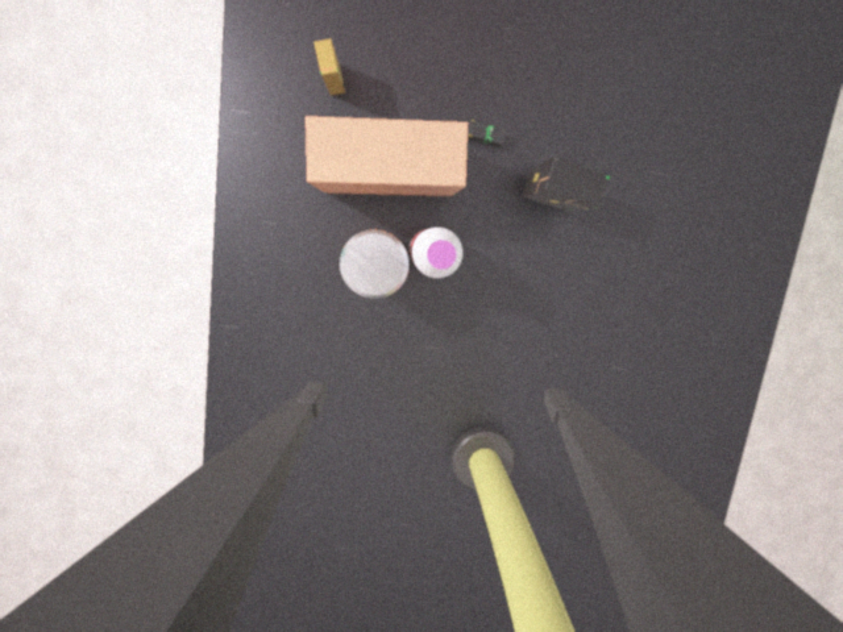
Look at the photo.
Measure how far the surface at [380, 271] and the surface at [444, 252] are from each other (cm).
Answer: 7.6 cm
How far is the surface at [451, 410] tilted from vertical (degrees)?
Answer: 90 degrees
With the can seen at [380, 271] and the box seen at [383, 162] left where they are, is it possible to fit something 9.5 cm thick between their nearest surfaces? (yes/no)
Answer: No
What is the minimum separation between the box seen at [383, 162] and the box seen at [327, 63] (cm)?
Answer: 5.4 cm
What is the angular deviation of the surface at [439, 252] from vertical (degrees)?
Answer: 90 degrees
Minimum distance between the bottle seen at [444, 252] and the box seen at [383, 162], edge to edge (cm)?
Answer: 4.3 cm
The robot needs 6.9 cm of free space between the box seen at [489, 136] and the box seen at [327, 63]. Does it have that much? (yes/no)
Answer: Yes
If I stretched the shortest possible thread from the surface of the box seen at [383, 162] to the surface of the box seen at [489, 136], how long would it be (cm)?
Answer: 1.3 cm
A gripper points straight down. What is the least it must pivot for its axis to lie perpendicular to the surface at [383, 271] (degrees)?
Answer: 0 degrees
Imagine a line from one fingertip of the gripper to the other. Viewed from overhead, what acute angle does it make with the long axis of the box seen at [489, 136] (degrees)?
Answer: 13 degrees
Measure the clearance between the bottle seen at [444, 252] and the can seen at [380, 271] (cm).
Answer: 0.6 cm
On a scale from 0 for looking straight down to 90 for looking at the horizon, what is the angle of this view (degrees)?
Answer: 11 degrees
